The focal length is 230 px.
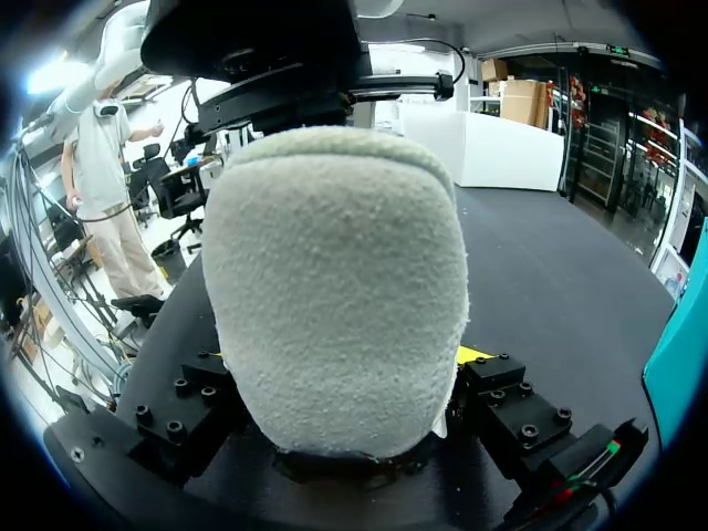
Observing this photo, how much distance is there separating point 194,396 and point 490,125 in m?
0.483

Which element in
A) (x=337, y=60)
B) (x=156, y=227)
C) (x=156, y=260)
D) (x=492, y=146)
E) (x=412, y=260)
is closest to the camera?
(x=412, y=260)

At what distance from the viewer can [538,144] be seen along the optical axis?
13.03 inches

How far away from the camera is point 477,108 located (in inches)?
142.65

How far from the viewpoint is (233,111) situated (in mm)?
86

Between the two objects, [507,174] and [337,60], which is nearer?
[337,60]

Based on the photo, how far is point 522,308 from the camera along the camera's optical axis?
146 mm

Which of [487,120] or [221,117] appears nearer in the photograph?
[221,117]

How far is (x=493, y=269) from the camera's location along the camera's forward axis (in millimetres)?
188

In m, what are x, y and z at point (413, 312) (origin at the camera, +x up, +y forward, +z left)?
(-0.011, 0.048, -0.012)

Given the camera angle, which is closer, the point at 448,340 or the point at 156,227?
the point at 448,340

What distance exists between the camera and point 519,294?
15.8cm

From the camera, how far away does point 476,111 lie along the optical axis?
3.659 metres

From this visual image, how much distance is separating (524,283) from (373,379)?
0.615ft

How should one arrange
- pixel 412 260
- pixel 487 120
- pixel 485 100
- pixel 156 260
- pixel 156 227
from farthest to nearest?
1. pixel 485 100
2. pixel 156 227
3. pixel 156 260
4. pixel 487 120
5. pixel 412 260

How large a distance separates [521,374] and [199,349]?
7.39 inches

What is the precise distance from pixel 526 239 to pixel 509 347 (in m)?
0.171

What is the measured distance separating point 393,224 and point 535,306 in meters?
0.176

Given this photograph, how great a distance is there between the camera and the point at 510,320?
0.139m

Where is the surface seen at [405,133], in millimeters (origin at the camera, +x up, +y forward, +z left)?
(385, 620, -149)

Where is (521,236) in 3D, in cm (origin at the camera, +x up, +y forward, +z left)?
(3.1, 23.5, -20.4)

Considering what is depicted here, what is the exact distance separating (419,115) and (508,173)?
263 mm

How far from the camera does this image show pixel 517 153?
34.4 centimetres
